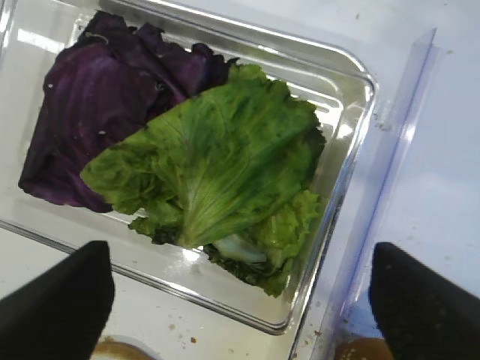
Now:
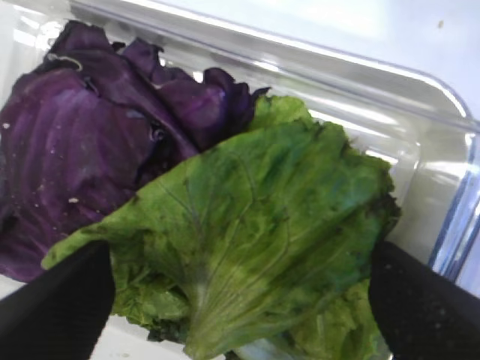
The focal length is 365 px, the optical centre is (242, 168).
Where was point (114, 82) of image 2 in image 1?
[130, 52]
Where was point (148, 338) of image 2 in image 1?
[152, 242]
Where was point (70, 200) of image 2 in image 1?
[99, 132]
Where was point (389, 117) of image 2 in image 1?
[323, 81]
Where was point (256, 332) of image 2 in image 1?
[229, 227]
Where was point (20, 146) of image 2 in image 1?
[62, 98]
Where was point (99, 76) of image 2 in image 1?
[120, 48]
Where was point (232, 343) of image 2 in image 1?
[213, 236]
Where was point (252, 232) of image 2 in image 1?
[225, 154]
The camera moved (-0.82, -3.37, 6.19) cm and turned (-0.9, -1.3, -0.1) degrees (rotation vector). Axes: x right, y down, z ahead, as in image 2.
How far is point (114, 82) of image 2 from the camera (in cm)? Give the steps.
Same point in image 1: (130, 52)
Lens distortion: small
Without the rotation = (130, 52) rotated by (0.9, 1.3, 0.1) degrees = (139, 46)
Shift in y = 46 − 82 = -36 px
Pixels from centre = 46 − 168 = -122 px
Depth = (focal length × move down − pixels from centre × move ahead) ÷ shift = (365 × (-3.37) − (-122) × 6.19) ÷ (-36) = (-1230.05 − (-755.18)) ÷ (-36) = -474.87 ÷ (-36) = 13.2 cm
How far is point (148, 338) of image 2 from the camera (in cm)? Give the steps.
Same point in image 1: (152, 242)
Lens distortion: small
Without the rotation = (152, 242) rotated by (0.9, 1.3, 0.1) degrees = (161, 236)
Shift in y = 236 − 338 = -102 px
Pixels from centre = 236 − 168 = 68 px
Depth = (focal length × move down − pixels from centre × move ahead) ÷ shift = (365 × (-3.37) − 68 × 6.19) ÷ (-102) = (-1230.05 − 420.92) ÷ (-102) = -1650.97 ÷ (-102) = 16.2 cm
